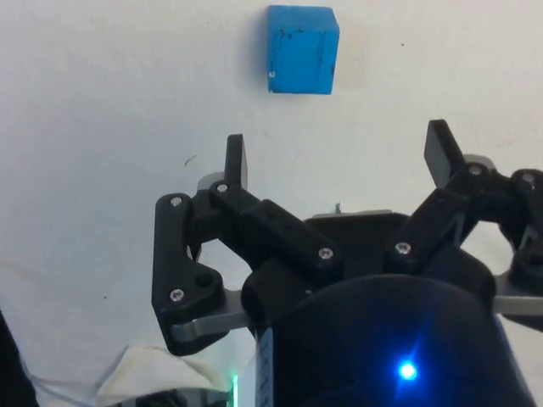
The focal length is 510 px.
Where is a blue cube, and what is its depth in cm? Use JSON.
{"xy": [303, 50], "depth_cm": 37.2}
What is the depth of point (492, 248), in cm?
56.9
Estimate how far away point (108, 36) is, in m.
0.413
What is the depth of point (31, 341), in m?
0.641
